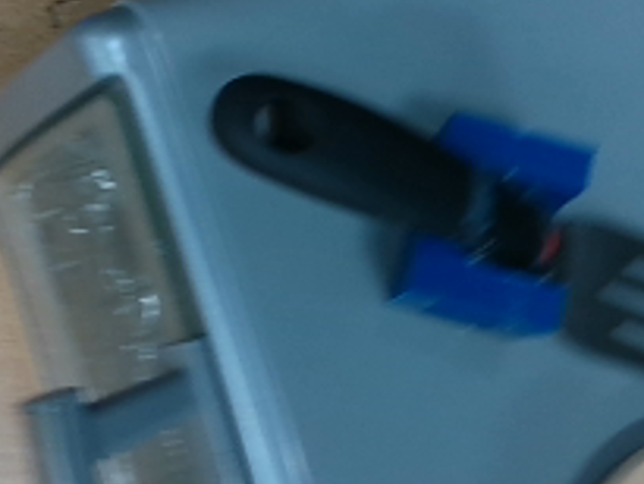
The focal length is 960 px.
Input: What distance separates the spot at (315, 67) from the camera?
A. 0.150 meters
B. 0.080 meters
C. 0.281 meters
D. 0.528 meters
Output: C
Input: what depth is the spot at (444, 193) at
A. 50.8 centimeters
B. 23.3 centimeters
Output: B
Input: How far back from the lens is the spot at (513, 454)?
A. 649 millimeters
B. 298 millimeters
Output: B
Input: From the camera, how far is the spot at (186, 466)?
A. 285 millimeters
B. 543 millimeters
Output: A
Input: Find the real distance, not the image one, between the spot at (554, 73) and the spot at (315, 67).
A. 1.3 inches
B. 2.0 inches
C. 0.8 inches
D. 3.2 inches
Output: D
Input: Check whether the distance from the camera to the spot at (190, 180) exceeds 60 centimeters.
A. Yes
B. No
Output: B
